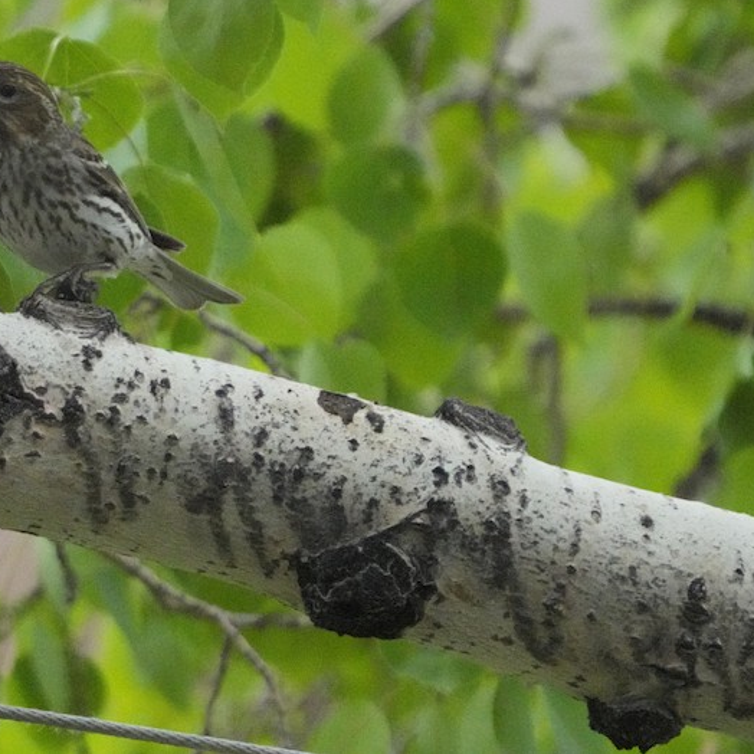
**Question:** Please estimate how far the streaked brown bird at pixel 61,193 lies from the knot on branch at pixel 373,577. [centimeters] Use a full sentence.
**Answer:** As the crow flies, the streaked brown bird at pixel 61,193 to the knot on branch at pixel 373,577 is 30.7cm.

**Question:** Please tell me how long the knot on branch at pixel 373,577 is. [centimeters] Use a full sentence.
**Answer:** The span of the knot on branch at pixel 373,577 along its longest direction is 6.3cm.

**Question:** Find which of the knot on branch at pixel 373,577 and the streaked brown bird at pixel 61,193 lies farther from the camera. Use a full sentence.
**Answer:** Of the knot on branch at pixel 373,577 and the streaked brown bird at pixel 61,193, the more distant from the viewpoint is the streaked brown bird.

